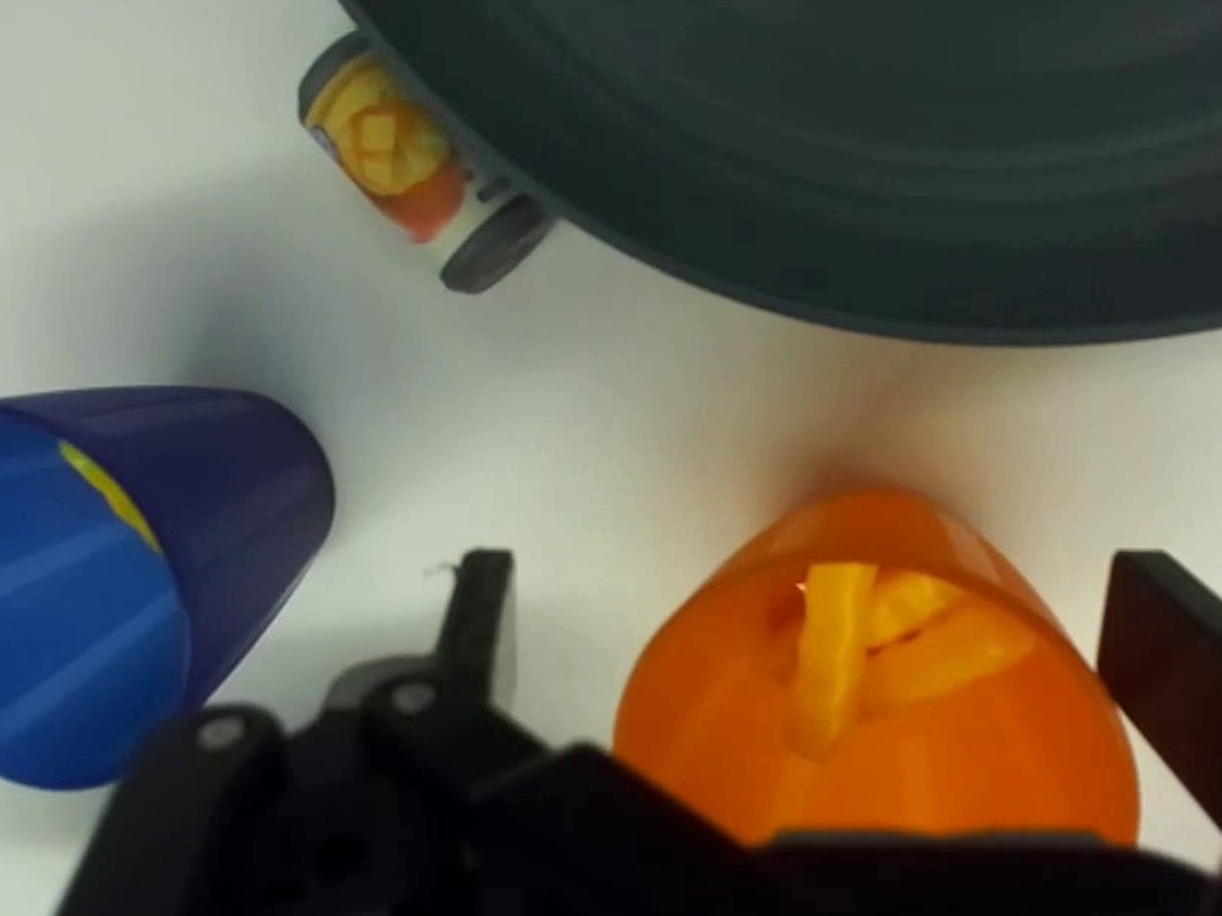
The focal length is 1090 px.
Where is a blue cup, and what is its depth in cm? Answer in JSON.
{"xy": [88, 525], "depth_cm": 26.7}
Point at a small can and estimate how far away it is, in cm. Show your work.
Pixel: (466, 217)
Endpoints: (308, 70), (515, 266)
Size in pixels = √((515 − 308)² + (266 − 70)²) = 285 px
Physical size ≈ 5.7 cm
Distance = focal length × physical size / size in pixels = 1090 × 5.7 / 285 = 21.8 cm
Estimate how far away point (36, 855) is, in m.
0.336
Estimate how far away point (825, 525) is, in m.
0.205
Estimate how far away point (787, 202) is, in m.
0.185
